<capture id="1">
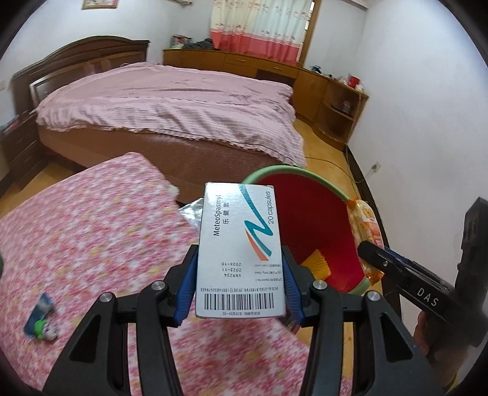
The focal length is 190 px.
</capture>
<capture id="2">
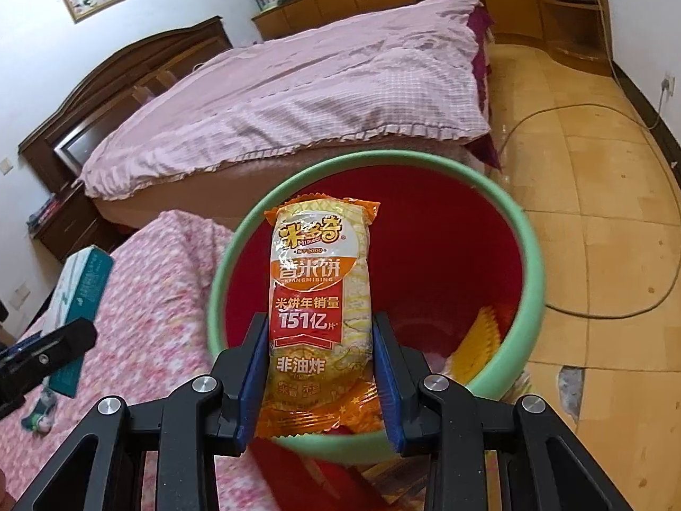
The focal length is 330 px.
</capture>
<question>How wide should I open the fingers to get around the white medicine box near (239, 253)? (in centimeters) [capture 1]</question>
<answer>4.8 centimeters.</answer>
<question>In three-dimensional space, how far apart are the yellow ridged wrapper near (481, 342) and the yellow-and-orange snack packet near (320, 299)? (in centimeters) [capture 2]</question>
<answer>23.3 centimeters.</answer>
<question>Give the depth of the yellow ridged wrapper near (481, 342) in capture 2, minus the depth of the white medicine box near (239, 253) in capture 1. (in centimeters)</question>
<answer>16.9 centimeters.</answer>
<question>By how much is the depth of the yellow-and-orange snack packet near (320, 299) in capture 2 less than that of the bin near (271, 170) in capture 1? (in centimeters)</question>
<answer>19.5 centimeters.</answer>
